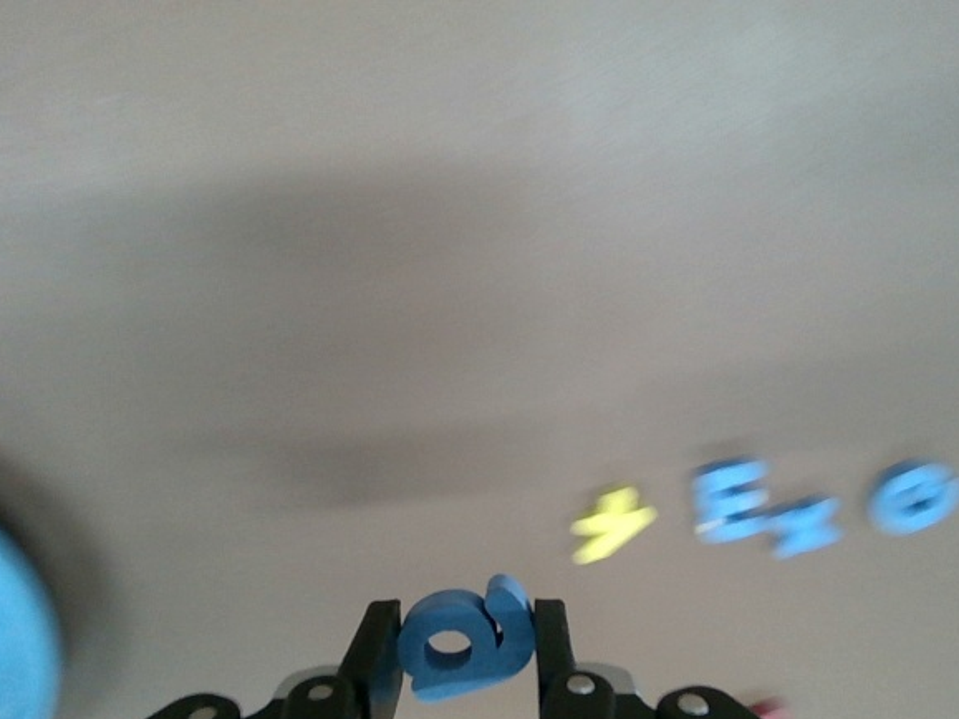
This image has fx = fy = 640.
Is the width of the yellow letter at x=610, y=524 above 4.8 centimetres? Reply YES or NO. NO.
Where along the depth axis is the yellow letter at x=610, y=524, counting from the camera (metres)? Around 0.282 metres.
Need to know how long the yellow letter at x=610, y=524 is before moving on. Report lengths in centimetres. Around 4.0 centimetres.
